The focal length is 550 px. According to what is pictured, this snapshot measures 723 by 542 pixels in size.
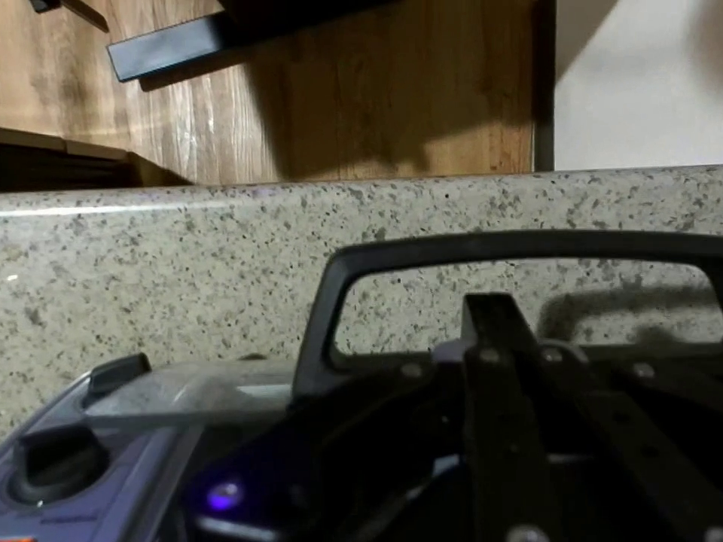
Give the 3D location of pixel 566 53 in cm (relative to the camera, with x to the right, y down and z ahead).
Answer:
(38.5, -40.7, 102.0)

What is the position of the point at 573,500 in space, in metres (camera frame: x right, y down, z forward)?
(0.033, 0.036, 0.085)

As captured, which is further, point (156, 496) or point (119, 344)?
point (119, 344)

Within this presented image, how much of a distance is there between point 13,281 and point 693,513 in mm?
398

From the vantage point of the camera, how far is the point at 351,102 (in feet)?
3.92

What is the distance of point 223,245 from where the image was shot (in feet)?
1.19

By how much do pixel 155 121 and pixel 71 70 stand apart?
0.19m

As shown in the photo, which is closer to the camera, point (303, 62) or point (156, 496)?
point (156, 496)

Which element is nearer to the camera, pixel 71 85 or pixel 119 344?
pixel 119 344

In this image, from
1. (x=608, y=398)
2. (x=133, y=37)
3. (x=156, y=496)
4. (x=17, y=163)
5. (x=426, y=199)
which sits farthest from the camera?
(x=133, y=37)

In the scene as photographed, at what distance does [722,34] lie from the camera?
22.68 inches

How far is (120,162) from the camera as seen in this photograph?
115.0 cm

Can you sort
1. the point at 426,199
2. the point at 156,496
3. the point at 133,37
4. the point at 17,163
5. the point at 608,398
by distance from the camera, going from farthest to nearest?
the point at 133,37
the point at 17,163
the point at 426,199
the point at 156,496
the point at 608,398

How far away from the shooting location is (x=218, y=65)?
117.1 cm

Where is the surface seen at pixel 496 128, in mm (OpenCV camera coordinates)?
(299, -315, 1207)

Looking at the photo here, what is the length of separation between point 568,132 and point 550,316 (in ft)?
2.54

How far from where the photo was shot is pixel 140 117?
3.897ft

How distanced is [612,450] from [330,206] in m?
0.29

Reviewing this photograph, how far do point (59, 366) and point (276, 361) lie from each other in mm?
144

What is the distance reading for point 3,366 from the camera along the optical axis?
1.224 ft

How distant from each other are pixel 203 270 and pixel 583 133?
2.672ft

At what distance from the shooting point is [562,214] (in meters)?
0.36

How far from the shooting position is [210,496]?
0.09 metres
